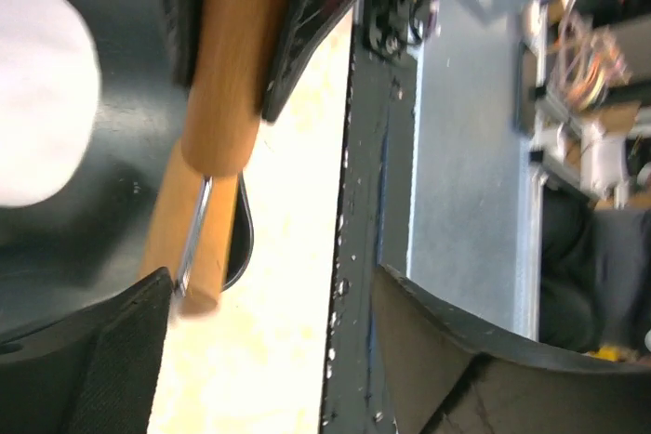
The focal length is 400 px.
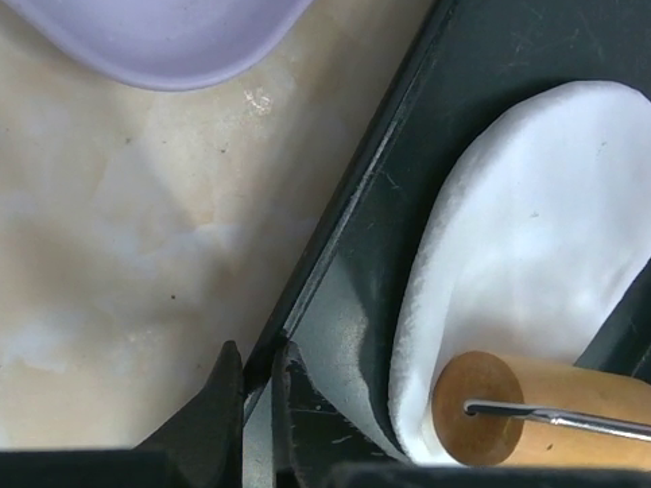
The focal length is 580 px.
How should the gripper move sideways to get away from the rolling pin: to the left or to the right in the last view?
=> Left.
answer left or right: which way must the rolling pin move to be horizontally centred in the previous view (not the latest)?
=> Right.
